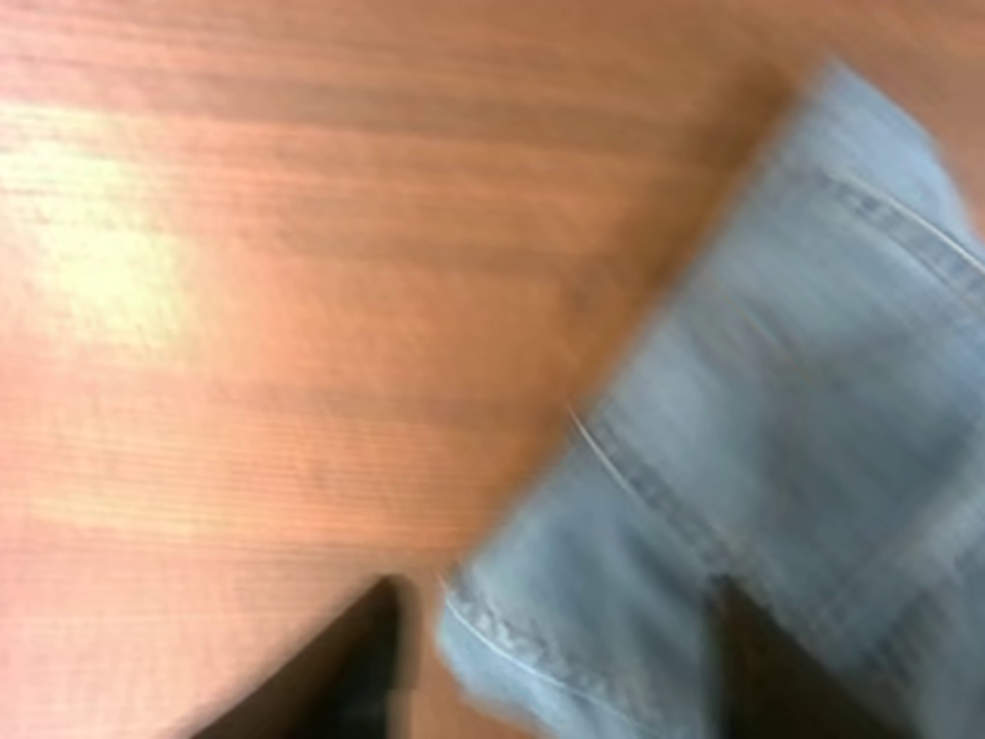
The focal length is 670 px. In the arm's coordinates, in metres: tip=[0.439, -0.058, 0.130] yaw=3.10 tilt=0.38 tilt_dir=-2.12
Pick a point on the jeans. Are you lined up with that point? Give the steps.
Jeans: at (889, 471)
Where the gripper would land: (483, 416)
Gap right in the image ≈ 0.152 m
Gap up in the image ≈ -0.023 m
Image right, in the arm's axes = (cos(yaw), sin(yaw)) = (cos(3.10), sin(3.10)) = (-0.999, 0.042)
Image up, in the arm's axes = (-sin(yaw), cos(yaw)) = (-0.042, -0.999)
Move = gap right × image right + gap up × image up = 0.152 × (-0.999, 0.042) + (-0.023) × (-0.042, -0.999) = (-0.151, 0.029) m
Goal = tip + move = (0.439, -0.058) + (-0.151, 0.029) = (0.288, -0.029) m
Distance to move = √((-0.151)² + 0.029²) = 0.154 m
Lined up (within 0.02 m)? 0.154 ≥ 0.02, so no
